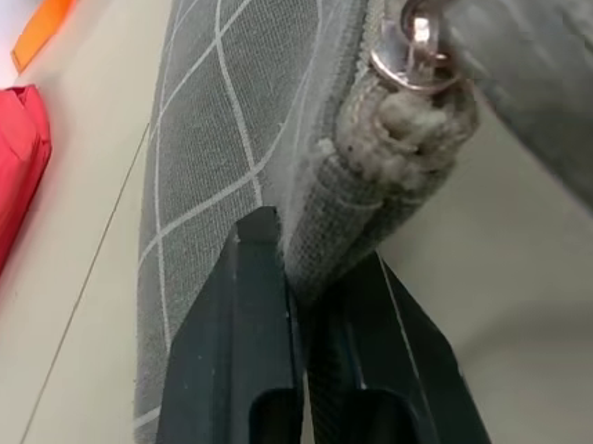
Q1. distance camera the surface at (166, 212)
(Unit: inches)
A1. About 5 in.

